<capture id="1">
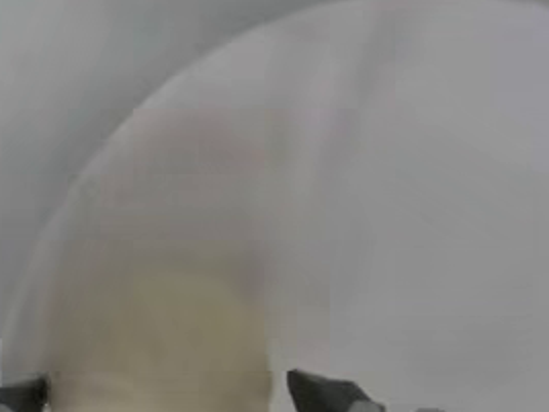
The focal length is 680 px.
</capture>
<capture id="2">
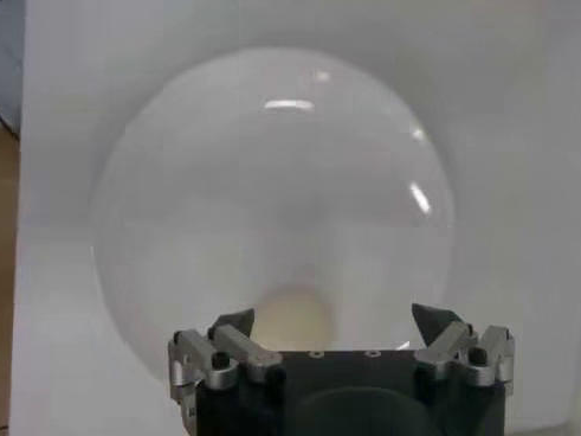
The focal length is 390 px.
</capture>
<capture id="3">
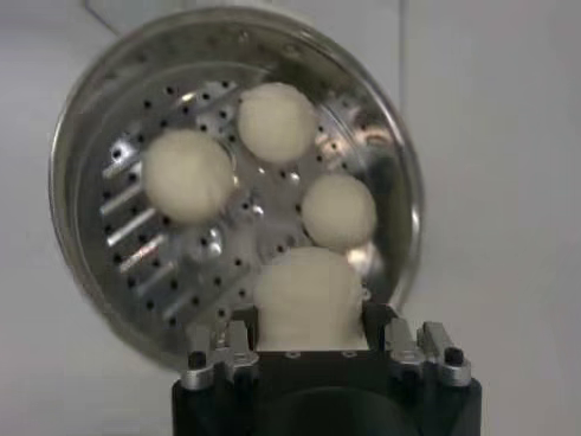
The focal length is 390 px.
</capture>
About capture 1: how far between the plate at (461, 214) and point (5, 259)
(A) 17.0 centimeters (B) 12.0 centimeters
A
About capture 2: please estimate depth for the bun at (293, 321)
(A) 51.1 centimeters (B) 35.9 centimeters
B
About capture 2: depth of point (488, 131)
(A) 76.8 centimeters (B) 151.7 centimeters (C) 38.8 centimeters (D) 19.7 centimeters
C
